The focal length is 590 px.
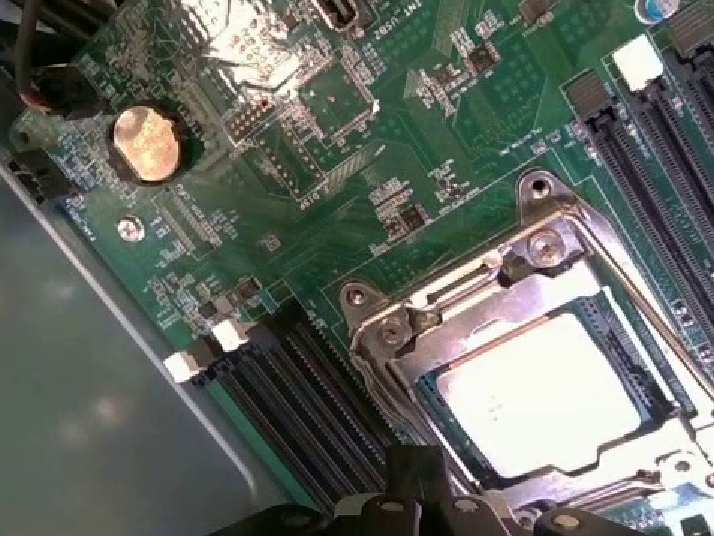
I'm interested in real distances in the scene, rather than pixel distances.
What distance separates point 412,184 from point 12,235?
11.0 centimetres

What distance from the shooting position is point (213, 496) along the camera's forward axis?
172 mm

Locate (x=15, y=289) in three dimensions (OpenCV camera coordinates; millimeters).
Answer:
(-90, 6, 155)

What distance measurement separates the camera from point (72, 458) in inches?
5.65

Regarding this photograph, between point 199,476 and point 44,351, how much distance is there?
0.057 metres

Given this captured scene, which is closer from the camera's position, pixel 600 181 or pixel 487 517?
pixel 487 517

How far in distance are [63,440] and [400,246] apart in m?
0.098

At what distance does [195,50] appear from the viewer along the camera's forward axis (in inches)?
5.97

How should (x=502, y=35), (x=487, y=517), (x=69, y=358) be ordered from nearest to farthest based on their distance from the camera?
(x=487, y=517) < (x=502, y=35) < (x=69, y=358)

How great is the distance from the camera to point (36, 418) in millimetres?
141

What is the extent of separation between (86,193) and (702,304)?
16.9 cm

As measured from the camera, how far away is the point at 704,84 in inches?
4.78

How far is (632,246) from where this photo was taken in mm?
138

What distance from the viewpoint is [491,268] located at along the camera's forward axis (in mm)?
145

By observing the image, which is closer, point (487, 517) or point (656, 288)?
point (487, 517)

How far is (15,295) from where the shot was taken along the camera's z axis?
0.154m

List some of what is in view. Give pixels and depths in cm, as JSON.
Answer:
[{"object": "round coin battery", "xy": [142, 144], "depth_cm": 15.9}, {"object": "cpu cover", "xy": [487, 282], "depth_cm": 14.6}]

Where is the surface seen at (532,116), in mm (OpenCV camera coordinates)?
(40, -35, 137)
